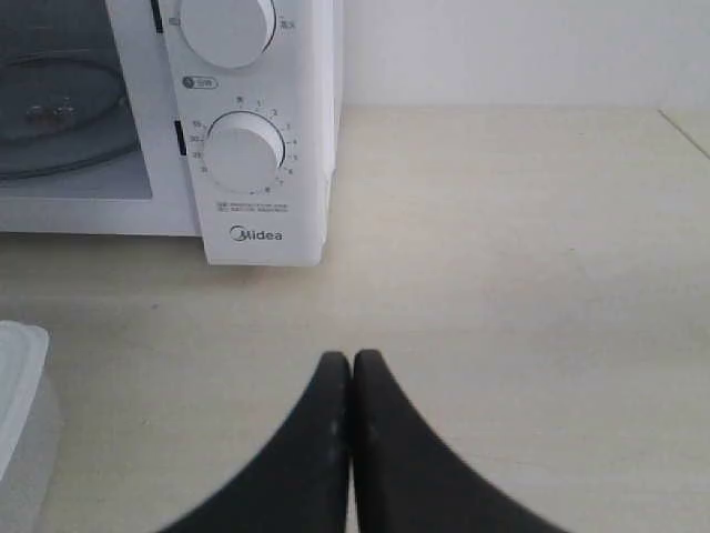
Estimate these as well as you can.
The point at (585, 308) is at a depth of 37.8 cm.
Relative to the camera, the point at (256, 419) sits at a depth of 30.5 cm.
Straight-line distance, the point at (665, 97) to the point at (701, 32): 7.7 cm.
